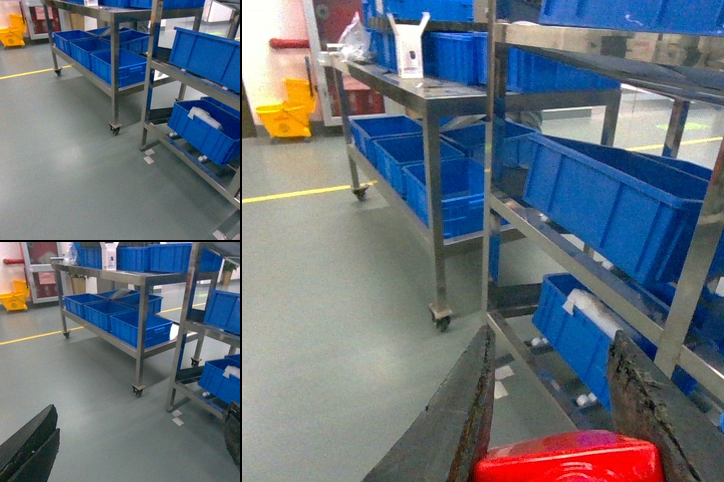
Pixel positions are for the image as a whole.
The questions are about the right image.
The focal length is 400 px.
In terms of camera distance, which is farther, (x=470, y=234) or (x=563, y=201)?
(x=470, y=234)

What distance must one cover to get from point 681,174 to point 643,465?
1.077 meters

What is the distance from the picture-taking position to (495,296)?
51.54 inches

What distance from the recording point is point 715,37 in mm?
462

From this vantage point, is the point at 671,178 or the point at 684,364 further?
the point at 671,178

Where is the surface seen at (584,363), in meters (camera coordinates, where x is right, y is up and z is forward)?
(0.274, -0.329, 1.055)

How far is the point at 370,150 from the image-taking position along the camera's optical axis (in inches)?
86.98

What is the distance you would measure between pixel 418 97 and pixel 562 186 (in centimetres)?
59.2

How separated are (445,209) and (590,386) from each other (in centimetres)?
76.0

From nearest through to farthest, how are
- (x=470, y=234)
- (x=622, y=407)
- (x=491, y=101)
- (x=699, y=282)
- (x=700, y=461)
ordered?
(x=700, y=461) → (x=622, y=407) → (x=699, y=282) → (x=491, y=101) → (x=470, y=234)

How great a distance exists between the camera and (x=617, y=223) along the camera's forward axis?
30.40 inches

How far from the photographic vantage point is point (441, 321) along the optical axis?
1.598 m

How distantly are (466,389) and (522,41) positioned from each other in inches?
33.92

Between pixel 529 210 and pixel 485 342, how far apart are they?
949 millimetres

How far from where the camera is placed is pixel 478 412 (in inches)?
2.97

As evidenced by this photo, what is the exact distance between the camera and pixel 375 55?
221.4 cm

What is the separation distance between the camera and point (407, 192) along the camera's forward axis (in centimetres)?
180.8

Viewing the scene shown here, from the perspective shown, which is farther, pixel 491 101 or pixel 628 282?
pixel 491 101

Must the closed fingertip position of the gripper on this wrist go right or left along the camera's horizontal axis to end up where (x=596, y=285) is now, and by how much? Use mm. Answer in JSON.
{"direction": "right", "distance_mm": 201}

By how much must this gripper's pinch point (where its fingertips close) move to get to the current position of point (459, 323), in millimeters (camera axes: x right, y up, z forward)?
(-113, -322, 1582)

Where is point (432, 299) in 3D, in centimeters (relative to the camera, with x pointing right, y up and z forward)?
(-22.5, -26.7, 183.0)

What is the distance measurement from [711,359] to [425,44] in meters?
1.686

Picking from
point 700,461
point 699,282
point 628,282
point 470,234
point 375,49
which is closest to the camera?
point 700,461

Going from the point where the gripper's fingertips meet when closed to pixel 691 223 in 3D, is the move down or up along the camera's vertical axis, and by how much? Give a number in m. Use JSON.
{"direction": "up", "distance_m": 0.057}

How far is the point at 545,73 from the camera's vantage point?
1.338 m

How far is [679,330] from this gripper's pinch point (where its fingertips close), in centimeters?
58.2

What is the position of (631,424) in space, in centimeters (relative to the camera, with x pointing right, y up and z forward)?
(3.0, -3.8, 7.8)
